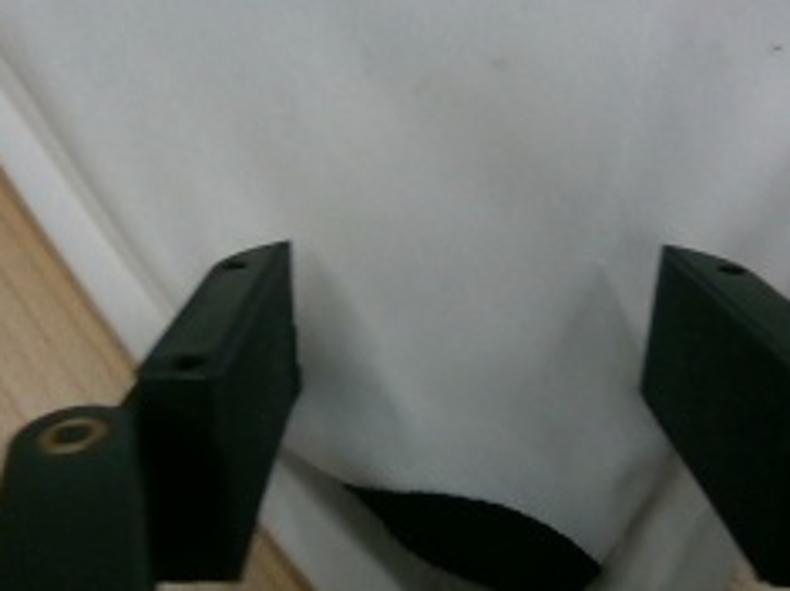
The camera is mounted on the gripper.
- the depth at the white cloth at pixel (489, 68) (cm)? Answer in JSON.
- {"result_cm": 13.0}
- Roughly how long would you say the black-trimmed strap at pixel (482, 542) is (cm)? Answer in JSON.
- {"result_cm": 2.8}
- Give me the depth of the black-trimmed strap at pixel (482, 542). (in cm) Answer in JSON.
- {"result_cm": 8.9}
